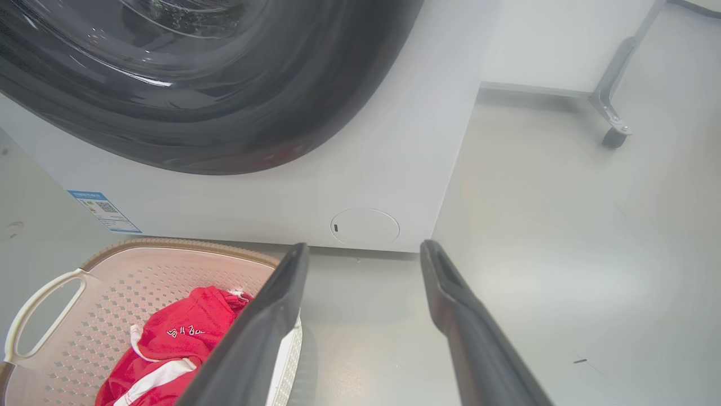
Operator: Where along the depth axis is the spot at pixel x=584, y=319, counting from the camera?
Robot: 0.381 m
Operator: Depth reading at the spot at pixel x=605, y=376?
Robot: 0.330 m
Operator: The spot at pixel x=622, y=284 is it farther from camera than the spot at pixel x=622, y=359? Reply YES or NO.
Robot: YES
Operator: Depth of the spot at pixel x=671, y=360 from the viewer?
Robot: 0.318 m
